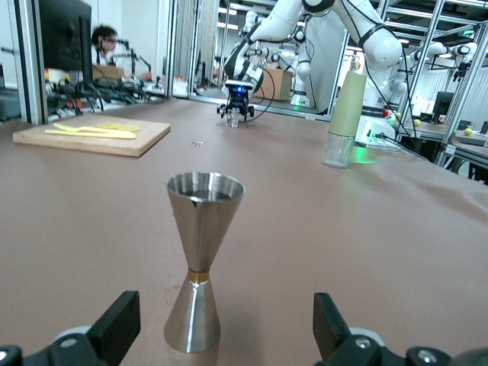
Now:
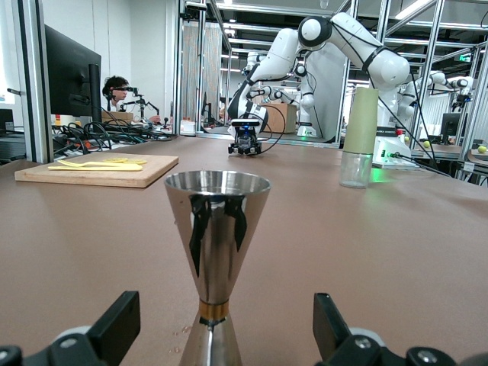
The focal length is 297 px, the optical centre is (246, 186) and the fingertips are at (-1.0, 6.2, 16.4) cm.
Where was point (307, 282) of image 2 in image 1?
[278, 255]
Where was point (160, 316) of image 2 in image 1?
[155, 276]
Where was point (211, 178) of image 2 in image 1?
[201, 179]
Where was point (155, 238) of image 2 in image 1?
[150, 208]
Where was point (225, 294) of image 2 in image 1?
[207, 265]
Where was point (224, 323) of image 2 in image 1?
[205, 285]
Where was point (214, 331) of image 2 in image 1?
[198, 290]
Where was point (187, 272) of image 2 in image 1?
[178, 241]
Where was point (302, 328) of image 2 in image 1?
[267, 291]
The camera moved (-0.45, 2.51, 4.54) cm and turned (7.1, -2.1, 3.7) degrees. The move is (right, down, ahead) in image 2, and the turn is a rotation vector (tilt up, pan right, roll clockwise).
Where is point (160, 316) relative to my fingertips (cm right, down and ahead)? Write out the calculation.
Same point in image 1: (155, 276)
Lens distortion: small
Without the rotation = (155, 276) rotated by (-7.1, 2.1, -3.7) degrees = (170, 322)
Shift in x = 170 - 160 = 10 px
Pixels from centre = 170 - 246 = -76 px
Depth = (focal length * move right - pixels from centre * move ahead) / shift = (297 * (-0.45) - (-76) * 4.54) / 10 = (-133.65 - (-345.04)) / 10 = 211.39 / 10 = 21.1 cm
Right of the camera ~ -6.2 cm
Down from the camera ~ 9.4 cm
From the fingertips = (right, down, depth) - fingertips = (-6.2, 9.4, 21.1) - (-1.0, 6.2, 16.4) = (-5.2, 3.2, 4.7) cm
Between the fingers? no
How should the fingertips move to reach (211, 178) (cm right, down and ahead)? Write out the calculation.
Same point in image 1: (201, 179)
Lens distortion: small
Without the rotation = (201, 179) rotated by (-7.1, 2.1, -3.7) degrees = (213, 218)
Shift in y = 218 - 178 = 40 px
Pixels from centre = 218 - 186 = 32 px
Depth = (focal length * move down - pixels from centre * move ahead) / shift = (297 * 2.51 - 32 * 4.54) / 40 = (745.47 - 145.28) / 40 = 600.19 / 40 = 15.0 cm
Right of the camera = (x - centre x) * depth / focal length = (211 - 246) * 15.0 / 297 = -1.8 cm
Down from the camera = (y - centre y) * depth / focal length = (178 - 186) * 15.0 / 297 = -0.4 cm
From the fingertips = (right, down, depth) - fingertips = (-1.8, -0.4, 15.0) - (-1.0, 6.2, 16.4) = (-0.8, -6.6, -1.4) cm
Between the fingers? no
